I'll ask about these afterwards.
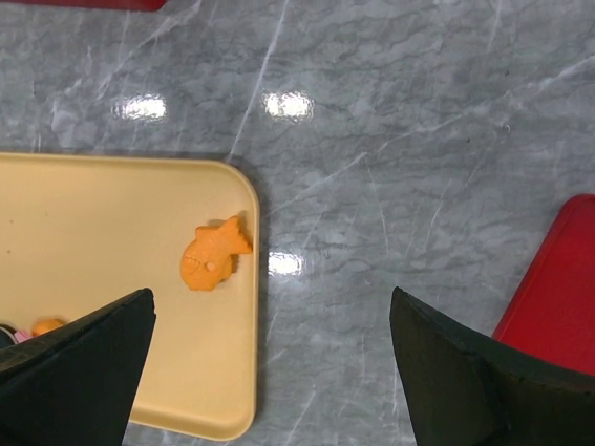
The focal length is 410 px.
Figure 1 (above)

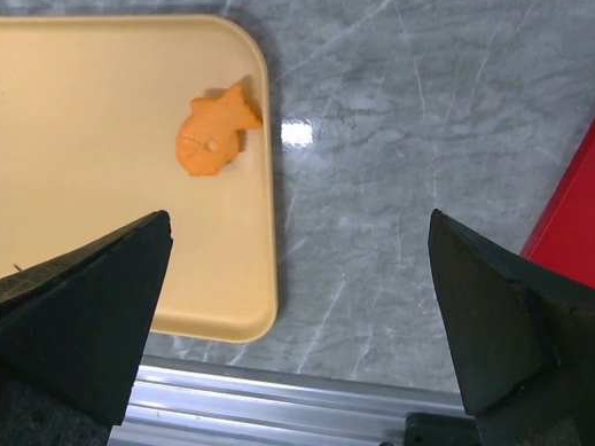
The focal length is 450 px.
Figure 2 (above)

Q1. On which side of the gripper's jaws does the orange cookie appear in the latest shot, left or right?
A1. Left

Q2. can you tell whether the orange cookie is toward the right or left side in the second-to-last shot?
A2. Left

